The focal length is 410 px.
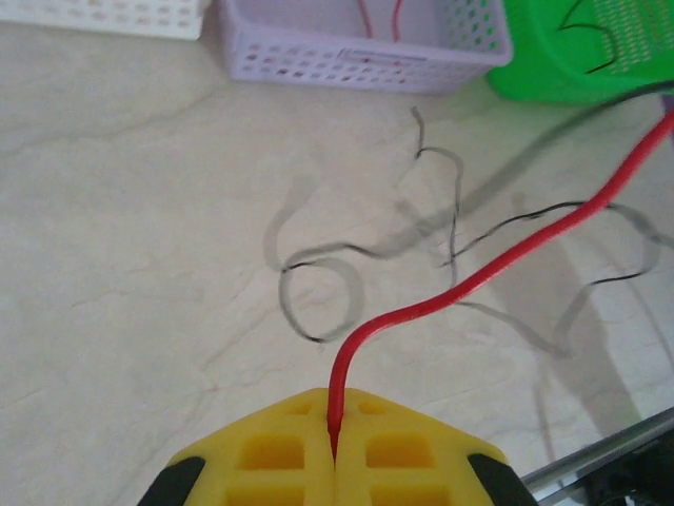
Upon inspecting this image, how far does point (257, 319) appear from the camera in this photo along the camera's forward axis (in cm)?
32.7

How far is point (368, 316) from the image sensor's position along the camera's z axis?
363 mm

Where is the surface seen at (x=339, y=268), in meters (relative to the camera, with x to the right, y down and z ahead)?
(0.007, 0.012, 0.361)

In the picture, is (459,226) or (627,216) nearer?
(459,226)

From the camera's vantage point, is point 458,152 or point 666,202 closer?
point 458,152

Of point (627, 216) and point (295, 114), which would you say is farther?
point (627, 216)

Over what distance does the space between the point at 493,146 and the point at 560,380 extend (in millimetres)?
261

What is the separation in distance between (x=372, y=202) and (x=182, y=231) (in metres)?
0.169

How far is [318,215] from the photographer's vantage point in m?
0.362

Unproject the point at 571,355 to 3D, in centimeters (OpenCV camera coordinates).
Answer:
(26.1, 11.0, 44.5)

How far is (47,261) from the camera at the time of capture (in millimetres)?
281

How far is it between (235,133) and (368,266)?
16.1cm

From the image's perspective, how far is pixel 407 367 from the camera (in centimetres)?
36.9

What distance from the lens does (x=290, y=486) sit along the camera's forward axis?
58mm

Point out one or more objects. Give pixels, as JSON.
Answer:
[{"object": "red cable", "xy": [442, 300]}]

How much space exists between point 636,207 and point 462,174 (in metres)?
0.281

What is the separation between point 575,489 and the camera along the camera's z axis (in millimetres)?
415

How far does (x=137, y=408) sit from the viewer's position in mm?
286
